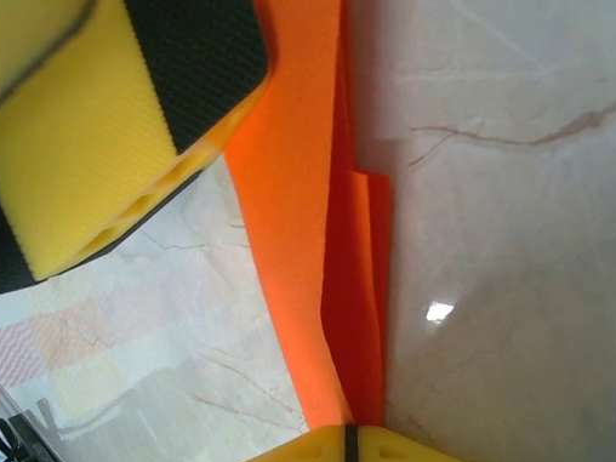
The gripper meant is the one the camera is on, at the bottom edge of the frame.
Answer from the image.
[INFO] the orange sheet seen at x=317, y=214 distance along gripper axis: 11 mm
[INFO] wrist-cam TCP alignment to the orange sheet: 6 mm left, 45 mm up
